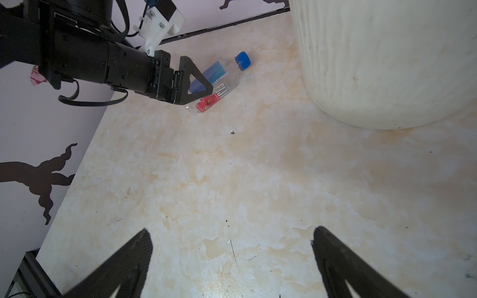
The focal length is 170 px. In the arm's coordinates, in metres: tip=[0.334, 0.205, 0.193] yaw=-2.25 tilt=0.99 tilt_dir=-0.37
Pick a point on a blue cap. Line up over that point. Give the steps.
Blue cap: at (242, 59)
Going straight down, the gripper lands at: (286, 234)
Gap right in the image ≈ -0.038 m
Gap up in the image ≈ 0.296 m
Image right, in the arm's axes = (cos(yaw), sin(yaw)) = (cos(-2.25), sin(-2.25)) = (-0.628, -0.778)
Image up, in the arm's axes = (-sin(yaw), cos(yaw)) = (0.778, -0.628)
Move = gap right × image right + gap up × image up = -0.038 × (-0.628, -0.778) + 0.296 × (0.778, -0.628) = (0.254, -0.156) m
New position = tip + move = (0.334, 0.205) + (0.254, -0.156) = (0.588, 0.049) m
Length of the move = √(0.254² + (-0.156)²) = 0.298 m
Lined up to begin with (within 0.02 m)? 0.298 ≥ 0.02, so no
